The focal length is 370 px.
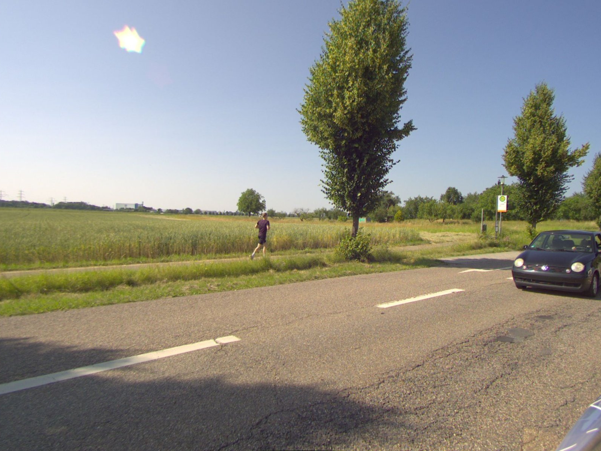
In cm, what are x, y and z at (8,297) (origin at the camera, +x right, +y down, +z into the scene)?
(-613, 144, 788)

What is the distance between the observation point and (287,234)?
20061 mm

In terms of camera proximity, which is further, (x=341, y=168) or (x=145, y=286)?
(x=341, y=168)

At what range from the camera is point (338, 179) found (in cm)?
1447

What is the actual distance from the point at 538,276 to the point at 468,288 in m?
1.49

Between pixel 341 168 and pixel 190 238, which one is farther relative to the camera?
pixel 190 238

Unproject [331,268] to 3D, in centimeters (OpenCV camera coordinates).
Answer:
(105, 138, 1240)

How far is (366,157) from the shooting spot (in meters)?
13.4

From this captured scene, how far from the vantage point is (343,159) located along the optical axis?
13905mm

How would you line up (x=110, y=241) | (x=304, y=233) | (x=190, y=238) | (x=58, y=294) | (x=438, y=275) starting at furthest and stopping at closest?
(x=304, y=233) > (x=190, y=238) > (x=110, y=241) > (x=438, y=275) > (x=58, y=294)

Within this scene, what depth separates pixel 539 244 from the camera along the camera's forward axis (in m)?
10.8

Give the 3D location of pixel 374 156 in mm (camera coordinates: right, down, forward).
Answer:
(2766, -2458, 13820)

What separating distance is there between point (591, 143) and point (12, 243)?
31.7m

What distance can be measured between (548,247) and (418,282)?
3.13 metres

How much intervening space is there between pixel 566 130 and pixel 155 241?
27.7 metres

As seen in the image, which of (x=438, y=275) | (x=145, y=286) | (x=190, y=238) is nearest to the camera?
(x=145, y=286)

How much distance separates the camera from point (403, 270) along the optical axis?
495 inches

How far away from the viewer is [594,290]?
799cm

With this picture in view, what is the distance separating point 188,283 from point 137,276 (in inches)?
54.4

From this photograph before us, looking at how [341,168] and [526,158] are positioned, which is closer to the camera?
[341,168]

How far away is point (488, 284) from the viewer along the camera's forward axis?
9.26m

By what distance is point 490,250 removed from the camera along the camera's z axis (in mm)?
21182

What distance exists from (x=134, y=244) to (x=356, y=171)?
9093 mm
